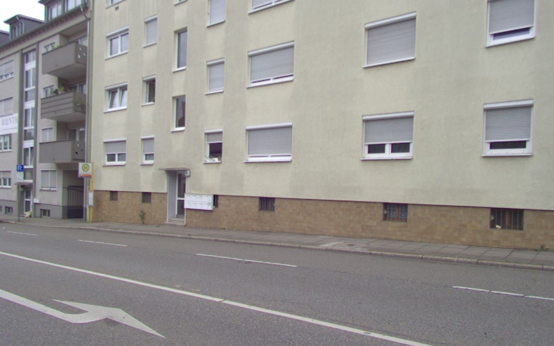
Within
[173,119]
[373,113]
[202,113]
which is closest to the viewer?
[373,113]

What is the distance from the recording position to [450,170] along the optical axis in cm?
1185

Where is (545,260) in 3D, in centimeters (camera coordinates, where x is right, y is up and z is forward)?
(576, -184, 914)

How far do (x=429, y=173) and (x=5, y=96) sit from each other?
32028 millimetres

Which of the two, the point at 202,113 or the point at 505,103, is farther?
the point at 202,113

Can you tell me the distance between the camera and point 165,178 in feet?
62.3

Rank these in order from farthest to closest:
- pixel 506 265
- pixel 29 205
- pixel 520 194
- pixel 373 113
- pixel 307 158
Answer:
pixel 29 205
pixel 307 158
pixel 373 113
pixel 520 194
pixel 506 265

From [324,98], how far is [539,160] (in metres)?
6.46

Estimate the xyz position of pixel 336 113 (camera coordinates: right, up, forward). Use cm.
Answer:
(199, 195, 1398)

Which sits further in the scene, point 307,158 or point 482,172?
point 307,158

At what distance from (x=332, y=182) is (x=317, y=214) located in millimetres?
1195

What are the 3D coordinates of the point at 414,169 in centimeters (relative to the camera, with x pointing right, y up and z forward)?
(406, 9, 1242)

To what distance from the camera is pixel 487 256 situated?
9.61 meters

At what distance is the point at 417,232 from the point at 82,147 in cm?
1915

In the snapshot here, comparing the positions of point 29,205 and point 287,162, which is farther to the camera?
point 29,205

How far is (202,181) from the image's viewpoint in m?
17.6

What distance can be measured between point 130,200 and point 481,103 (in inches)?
638

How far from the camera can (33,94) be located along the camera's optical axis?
2939 centimetres

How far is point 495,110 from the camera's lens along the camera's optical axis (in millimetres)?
11436

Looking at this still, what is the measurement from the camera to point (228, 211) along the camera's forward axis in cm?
1669

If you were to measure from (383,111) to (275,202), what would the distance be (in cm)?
500

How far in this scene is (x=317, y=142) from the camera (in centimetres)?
1434

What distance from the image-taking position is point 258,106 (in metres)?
15.9
